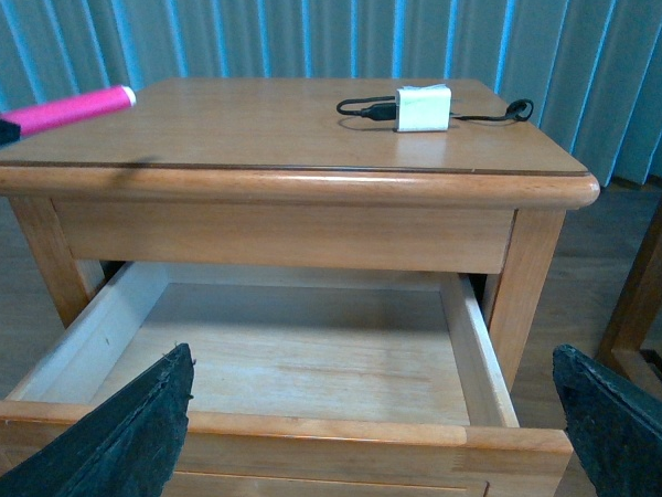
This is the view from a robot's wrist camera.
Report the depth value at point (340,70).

142.7cm.

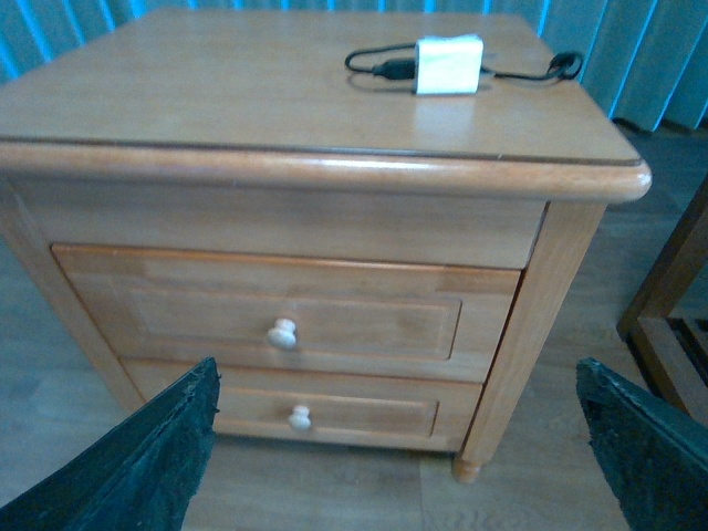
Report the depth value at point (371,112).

31.8cm.

